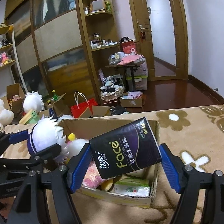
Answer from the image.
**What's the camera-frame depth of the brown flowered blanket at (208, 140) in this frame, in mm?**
Roughly 218 millimetres from the viewpoint.

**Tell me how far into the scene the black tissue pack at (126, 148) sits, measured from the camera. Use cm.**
It's roughly 9.8 centimetres from the lens.

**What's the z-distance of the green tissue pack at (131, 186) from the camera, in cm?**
Estimated at 13.8 centimetres.

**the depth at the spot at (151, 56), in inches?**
It's about 62.4 inches away.

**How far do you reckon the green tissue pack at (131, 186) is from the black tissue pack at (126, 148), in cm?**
About 8.7 centimetres apart.

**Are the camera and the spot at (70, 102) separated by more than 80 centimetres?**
Yes.

